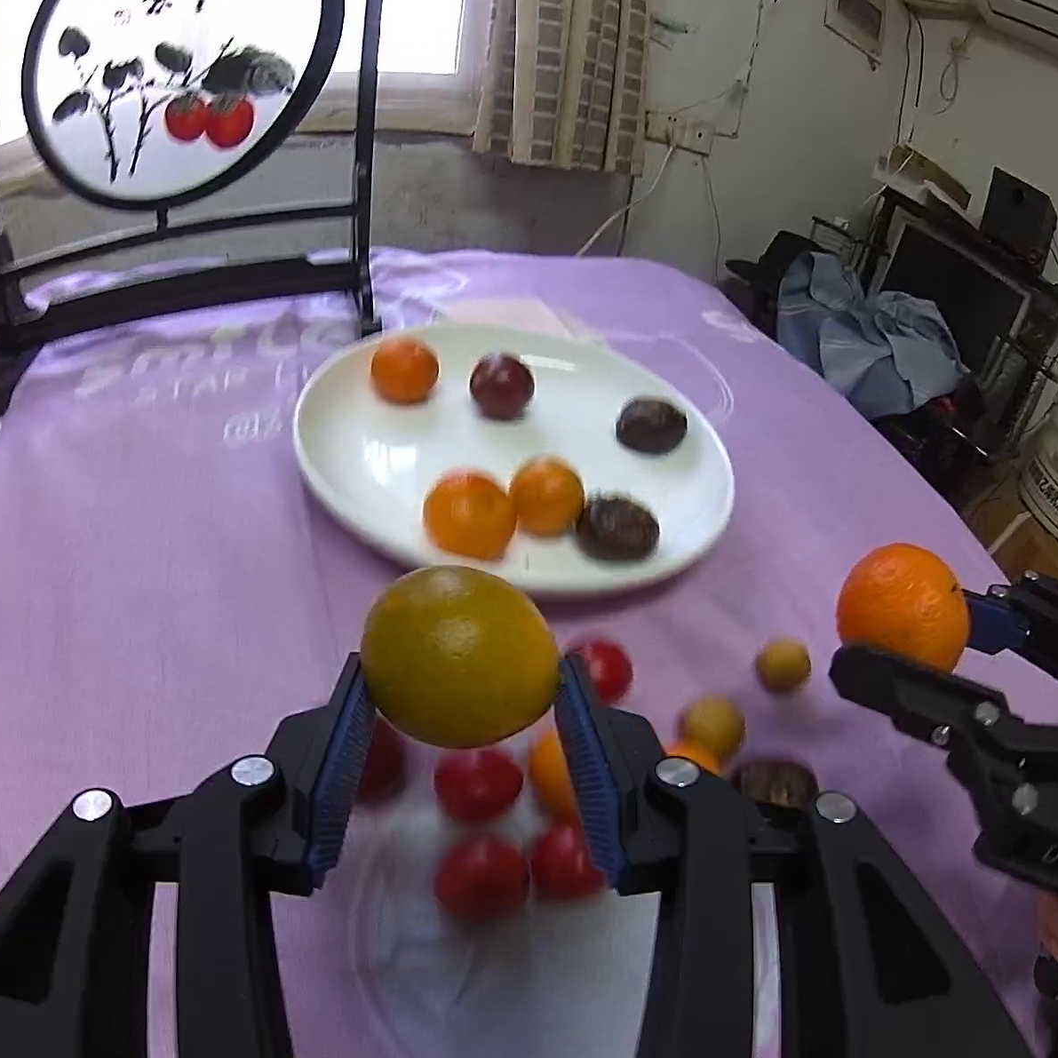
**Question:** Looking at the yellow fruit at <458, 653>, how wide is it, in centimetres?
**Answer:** 4 cm.

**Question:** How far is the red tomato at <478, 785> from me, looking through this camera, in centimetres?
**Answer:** 17 cm.

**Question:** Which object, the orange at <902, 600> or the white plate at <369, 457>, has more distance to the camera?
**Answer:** The white plate.

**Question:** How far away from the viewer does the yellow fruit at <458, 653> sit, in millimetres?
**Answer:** 96 mm.

